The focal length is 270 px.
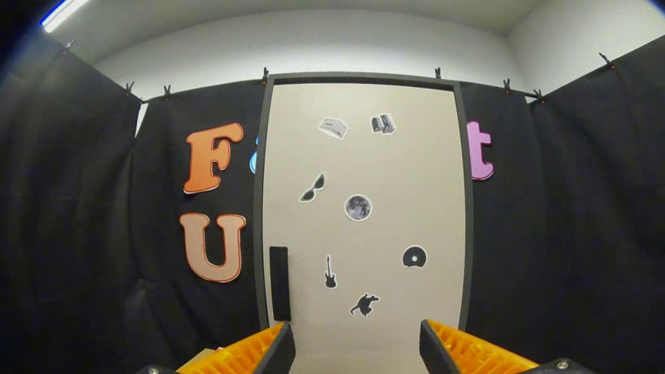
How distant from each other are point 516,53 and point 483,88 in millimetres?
861

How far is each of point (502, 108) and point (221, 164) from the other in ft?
3.808

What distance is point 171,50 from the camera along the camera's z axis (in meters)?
1.253

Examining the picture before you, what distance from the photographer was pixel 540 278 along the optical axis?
76.2 cm

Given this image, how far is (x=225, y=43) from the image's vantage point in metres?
1.242

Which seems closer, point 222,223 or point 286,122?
point 286,122

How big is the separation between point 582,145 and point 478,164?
0.446 meters

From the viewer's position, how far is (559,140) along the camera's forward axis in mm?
779

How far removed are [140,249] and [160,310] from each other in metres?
0.292

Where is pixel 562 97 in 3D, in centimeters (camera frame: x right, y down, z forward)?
(90.3, -46.0, 73.3)

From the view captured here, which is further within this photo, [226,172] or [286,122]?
[226,172]

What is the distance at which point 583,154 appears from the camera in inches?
25.95

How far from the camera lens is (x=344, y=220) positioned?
415mm

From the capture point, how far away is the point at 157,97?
3.639ft

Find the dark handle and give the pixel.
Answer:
(280,283)

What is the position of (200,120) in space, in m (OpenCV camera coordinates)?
(-0.567, -0.338, 1.033)

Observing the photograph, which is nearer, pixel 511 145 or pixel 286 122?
pixel 286 122

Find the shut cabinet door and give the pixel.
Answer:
(365, 236)

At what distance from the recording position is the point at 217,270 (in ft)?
2.870
